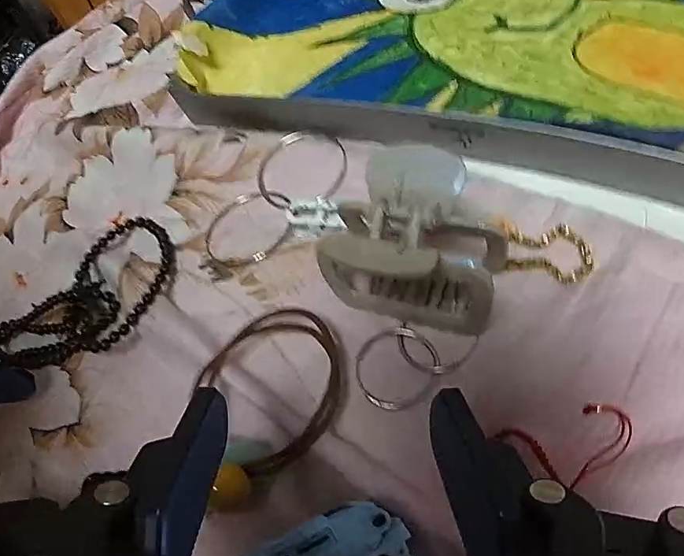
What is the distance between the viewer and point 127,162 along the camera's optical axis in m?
0.263

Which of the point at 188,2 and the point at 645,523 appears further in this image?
the point at 188,2

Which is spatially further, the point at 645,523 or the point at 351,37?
the point at 351,37

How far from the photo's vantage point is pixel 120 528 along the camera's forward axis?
69 millimetres

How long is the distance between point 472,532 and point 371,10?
310mm

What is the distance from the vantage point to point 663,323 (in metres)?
0.143

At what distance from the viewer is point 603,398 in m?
0.137

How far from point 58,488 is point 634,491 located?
0.224 m

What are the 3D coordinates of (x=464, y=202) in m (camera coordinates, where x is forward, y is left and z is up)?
(0.196, -0.051, 0.031)

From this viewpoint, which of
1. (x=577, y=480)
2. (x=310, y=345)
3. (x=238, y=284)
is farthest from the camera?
(x=238, y=284)

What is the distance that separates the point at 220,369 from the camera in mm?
184

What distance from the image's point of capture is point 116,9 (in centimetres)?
37.3

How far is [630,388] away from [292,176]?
173mm

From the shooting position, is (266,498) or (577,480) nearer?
(577,480)

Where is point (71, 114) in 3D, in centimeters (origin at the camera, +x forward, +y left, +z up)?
(33.2, 21.8, 13.2)

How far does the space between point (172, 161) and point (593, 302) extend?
216mm

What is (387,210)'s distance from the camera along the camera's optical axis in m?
0.150

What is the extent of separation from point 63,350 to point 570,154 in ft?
0.811

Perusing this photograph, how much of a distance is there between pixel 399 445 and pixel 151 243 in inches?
6.30

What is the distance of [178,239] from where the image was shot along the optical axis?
0.752 feet

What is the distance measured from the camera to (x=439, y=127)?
190mm

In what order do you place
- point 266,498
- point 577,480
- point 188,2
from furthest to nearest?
1. point 188,2
2. point 266,498
3. point 577,480

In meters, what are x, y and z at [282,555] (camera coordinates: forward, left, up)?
(0.109, 0.015, -0.071)
